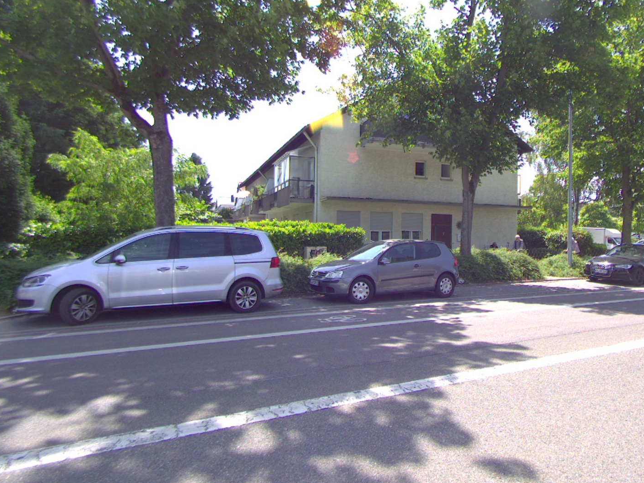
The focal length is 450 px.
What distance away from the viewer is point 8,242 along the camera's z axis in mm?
13311

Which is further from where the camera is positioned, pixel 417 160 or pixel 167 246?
pixel 417 160

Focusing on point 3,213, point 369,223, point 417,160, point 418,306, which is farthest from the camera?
point 417,160

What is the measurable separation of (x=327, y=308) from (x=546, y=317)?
4.25 meters

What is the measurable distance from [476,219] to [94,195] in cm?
1863

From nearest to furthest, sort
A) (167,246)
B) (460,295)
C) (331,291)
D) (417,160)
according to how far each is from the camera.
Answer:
1. (167,246)
2. (331,291)
3. (460,295)
4. (417,160)

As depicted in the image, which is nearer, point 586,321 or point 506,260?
point 586,321

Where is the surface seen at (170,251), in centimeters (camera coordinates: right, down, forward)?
(-287, 18, 895)

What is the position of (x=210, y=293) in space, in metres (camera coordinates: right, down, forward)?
(-2.17, 0.98, 9.17)

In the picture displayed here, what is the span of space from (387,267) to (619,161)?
53.8 feet

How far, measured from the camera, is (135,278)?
8.61 meters

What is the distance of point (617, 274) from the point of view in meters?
15.2

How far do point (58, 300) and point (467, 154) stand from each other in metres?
12.2

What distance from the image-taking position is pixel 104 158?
15.0m

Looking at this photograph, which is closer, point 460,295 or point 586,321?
point 586,321

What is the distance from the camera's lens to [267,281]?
379 inches

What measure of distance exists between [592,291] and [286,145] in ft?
66.0

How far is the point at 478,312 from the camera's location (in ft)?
28.2

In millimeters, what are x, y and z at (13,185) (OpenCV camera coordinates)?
(-8924, -1570, 14036)

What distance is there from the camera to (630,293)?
1161 cm

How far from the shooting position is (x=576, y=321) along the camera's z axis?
7.48 m

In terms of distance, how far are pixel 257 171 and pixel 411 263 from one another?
31.4 m

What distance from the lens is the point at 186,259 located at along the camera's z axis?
29.4 feet
